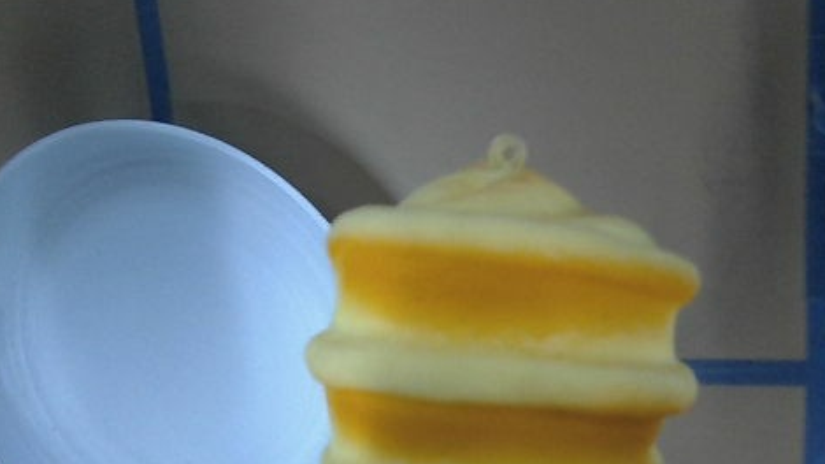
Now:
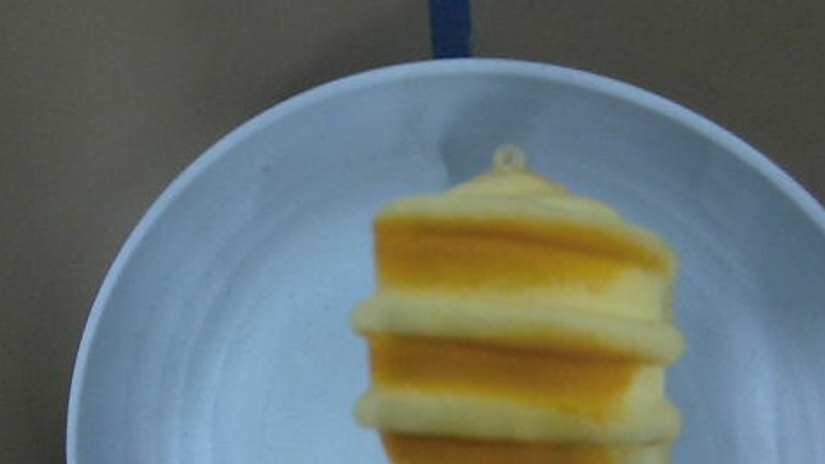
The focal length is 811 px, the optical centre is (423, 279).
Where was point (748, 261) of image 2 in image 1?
hidden
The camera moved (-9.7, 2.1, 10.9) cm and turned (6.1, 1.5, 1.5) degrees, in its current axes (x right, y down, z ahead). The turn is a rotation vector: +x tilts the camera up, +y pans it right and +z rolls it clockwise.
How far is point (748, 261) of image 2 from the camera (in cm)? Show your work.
In image 1: hidden, so can't triangulate
Depth by eye ~ 19.4 cm
